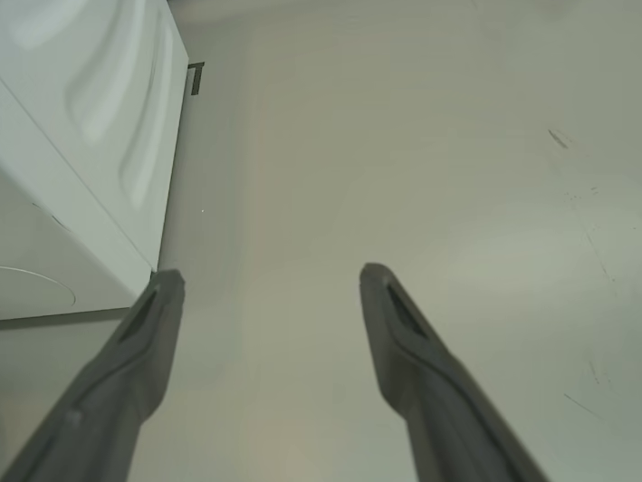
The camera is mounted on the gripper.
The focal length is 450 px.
how far away is point (424, 168) from the camera in this shot
Answer in centimetres.
Answer:
Depth: 50.2 centimetres.
What's the distance to point (278, 434) from the camera position? Answer in centimetres.
Answer:
Approximately 37.6 centimetres.
At what distance from the camera does point (367, 454) appear? Answer in centimetres.
Answer:
About 36.3 centimetres.
What distance separates point (210, 165) from point (367, 454)? Answer in centimetres.
Answer:
The distance is about 37.2 centimetres.
In this picture, how far from the camera is point (626, 56)? Answer in centimetres.
Answer:
Roughly 54.5 centimetres from the viewpoint.
Depth to point (594, 334), please. Answer in centimetres.
Answer:
Estimated at 40.1 centimetres.
Say the depth of point (359, 154). Answer in centimetres.
Answer:
Its depth is about 52.3 centimetres.
